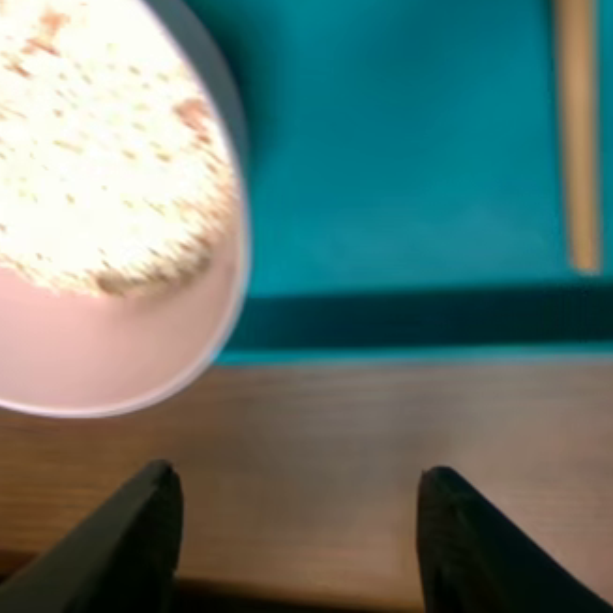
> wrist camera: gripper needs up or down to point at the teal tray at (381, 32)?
up
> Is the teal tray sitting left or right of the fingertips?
right
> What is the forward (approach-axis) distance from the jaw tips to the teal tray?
7.8 cm
